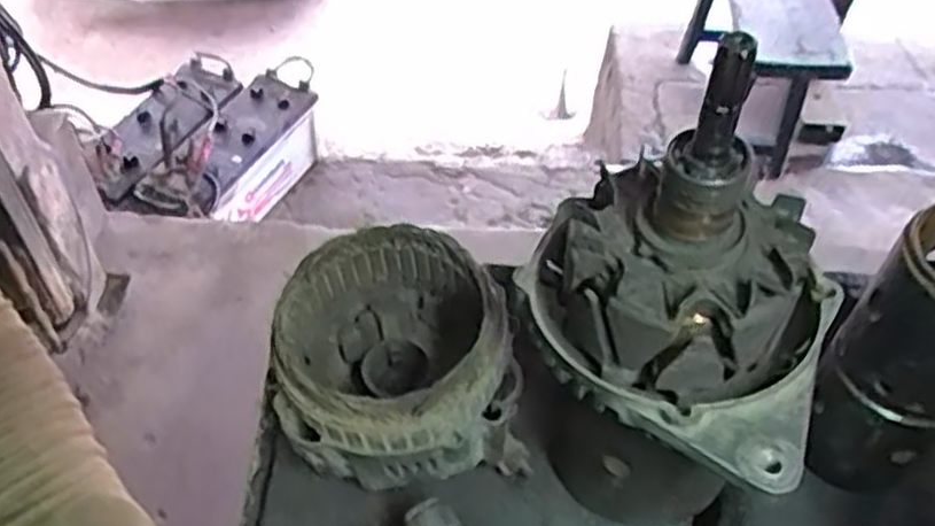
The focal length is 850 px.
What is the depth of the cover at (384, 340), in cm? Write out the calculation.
Edge pixels: (400, 223), (400, 487)
True span ≈ 15.6 cm
Span in pixels = 487 − 223 = 264 px
Distance = focal length × true span / span in pixels = 850 × 15.6 / 264 = 50.2 cm
